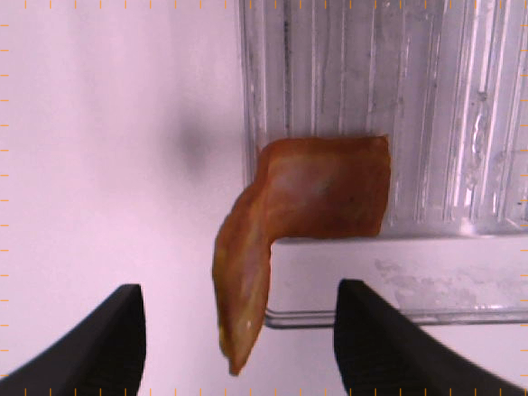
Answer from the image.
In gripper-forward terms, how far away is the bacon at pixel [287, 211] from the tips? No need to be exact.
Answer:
7 cm
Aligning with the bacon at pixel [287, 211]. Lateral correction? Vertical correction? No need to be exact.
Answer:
right: 2 cm, up: 0 cm
